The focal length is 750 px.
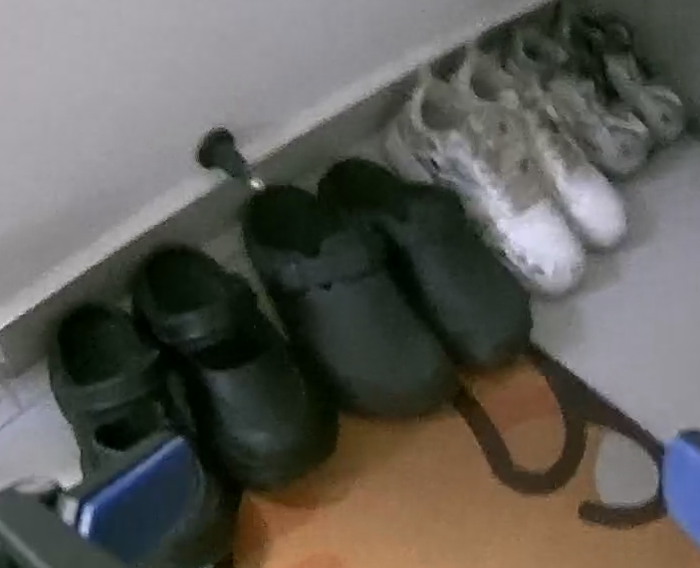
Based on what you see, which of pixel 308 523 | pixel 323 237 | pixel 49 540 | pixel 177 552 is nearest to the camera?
pixel 49 540

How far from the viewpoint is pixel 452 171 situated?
0.77m

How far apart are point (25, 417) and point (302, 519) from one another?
0.26 m

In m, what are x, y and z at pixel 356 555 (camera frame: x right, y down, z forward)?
(0.002, 0.225, 0.580)

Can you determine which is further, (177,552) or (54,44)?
(177,552)

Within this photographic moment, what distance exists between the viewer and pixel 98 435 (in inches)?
20.97

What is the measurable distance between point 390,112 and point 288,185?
0.18 metres

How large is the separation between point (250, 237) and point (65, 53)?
0.995ft

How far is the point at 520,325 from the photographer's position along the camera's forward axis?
0.67 meters

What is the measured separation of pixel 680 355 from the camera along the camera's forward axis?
0.74 meters

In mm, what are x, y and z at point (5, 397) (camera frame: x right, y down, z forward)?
(-314, 103, 609)

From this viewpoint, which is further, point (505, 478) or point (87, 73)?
point (505, 478)

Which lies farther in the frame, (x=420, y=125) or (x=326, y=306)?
(x=420, y=125)

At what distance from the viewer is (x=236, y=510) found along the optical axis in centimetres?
58.2

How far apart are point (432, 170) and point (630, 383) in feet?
1.02

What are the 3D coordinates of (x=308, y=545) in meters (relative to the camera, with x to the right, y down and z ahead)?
(-0.037, 0.216, 0.579)

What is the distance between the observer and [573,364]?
71.8 centimetres

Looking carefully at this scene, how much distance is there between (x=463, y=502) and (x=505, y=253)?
0.27 meters

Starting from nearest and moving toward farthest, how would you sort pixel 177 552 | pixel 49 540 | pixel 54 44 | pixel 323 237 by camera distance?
1. pixel 49 540
2. pixel 54 44
3. pixel 177 552
4. pixel 323 237

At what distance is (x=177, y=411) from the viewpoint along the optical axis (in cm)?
57.0

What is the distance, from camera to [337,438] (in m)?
0.60

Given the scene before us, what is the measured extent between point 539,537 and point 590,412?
0.482ft

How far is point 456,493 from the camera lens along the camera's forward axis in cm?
62.3
